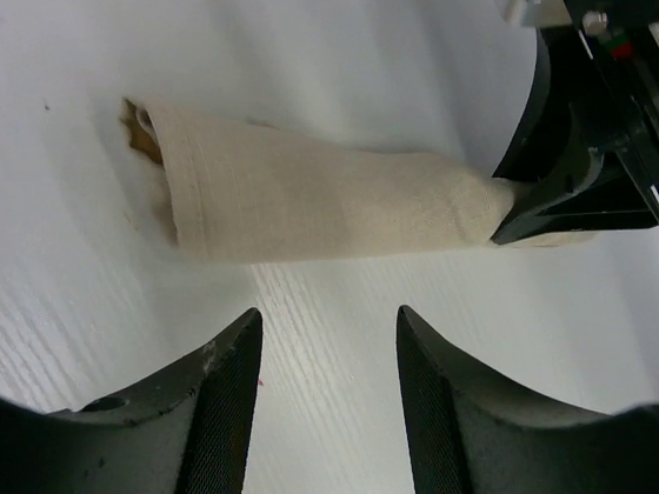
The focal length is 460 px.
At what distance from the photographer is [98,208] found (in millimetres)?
195

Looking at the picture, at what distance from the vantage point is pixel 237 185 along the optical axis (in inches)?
7.95

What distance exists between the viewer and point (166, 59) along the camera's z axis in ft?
0.679

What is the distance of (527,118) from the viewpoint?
0.714 feet

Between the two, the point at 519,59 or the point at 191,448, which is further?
the point at 519,59

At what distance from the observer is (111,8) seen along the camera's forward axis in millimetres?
198

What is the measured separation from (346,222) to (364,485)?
0.473 feet

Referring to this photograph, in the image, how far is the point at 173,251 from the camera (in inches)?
8.17

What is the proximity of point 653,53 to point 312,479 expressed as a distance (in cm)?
23.2

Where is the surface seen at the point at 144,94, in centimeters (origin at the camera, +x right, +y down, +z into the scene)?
(-8.1, -6.7, 20.3)

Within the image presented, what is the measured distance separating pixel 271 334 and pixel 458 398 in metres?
0.155

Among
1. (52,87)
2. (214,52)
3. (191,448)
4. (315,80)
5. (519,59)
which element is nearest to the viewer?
(191,448)

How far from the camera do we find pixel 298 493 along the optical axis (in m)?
0.232

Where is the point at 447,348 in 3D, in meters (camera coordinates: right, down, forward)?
(0.028, 0.025, 0.110)

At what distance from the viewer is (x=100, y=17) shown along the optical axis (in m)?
0.196

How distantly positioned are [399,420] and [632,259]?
0.224 m

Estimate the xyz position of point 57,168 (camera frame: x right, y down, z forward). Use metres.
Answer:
(-0.112, -0.032, 0.189)

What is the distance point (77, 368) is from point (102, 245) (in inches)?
2.08

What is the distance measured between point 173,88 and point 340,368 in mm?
159

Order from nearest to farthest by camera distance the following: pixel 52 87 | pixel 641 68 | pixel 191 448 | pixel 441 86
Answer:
pixel 191 448 → pixel 641 68 → pixel 52 87 → pixel 441 86

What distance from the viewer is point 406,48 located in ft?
0.851

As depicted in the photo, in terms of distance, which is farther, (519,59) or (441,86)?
(519,59)

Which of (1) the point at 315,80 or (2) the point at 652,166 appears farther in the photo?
(1) the point at 315,80
